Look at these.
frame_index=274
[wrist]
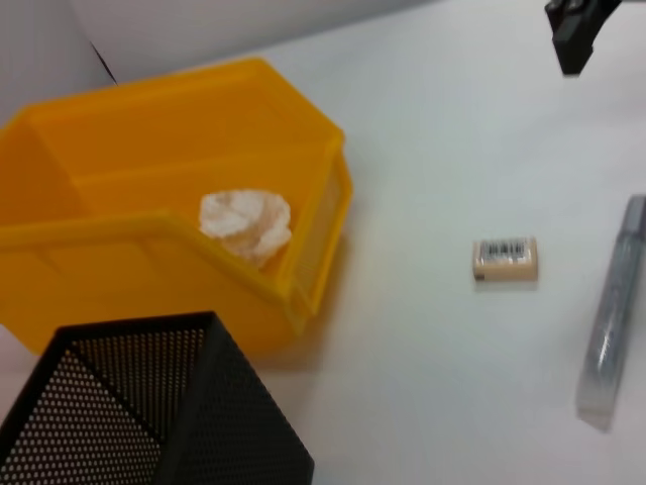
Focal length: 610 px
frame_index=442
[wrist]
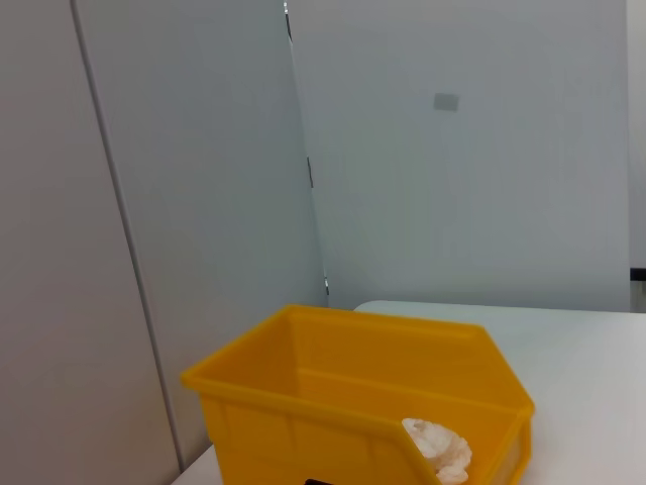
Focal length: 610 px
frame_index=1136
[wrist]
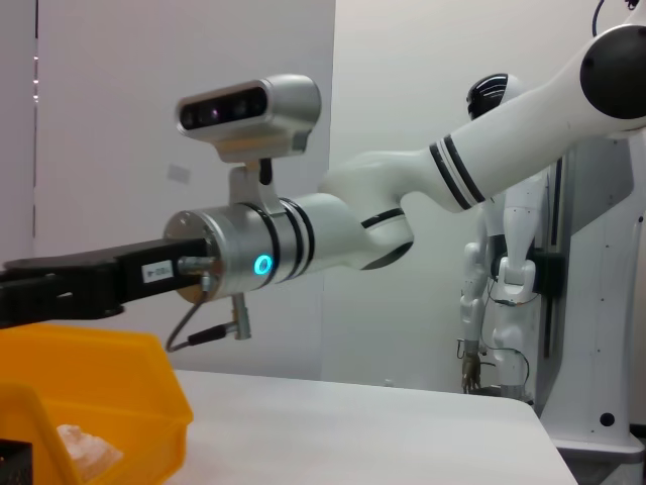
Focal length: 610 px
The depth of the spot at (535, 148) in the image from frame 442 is 74.0 centimetres.
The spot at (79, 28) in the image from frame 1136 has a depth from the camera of 81.6 centimetres.
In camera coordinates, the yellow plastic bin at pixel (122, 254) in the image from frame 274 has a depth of 29.1 centimetres.
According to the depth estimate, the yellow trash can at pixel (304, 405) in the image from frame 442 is 39.1 centimetres from the camera.
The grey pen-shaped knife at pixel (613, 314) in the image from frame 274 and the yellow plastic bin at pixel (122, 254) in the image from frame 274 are 22.7 centimetres apart.
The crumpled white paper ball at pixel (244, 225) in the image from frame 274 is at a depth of 36.9 centimetres.
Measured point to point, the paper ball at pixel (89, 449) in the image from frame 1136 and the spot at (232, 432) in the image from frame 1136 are 18.1 centimetres apart.
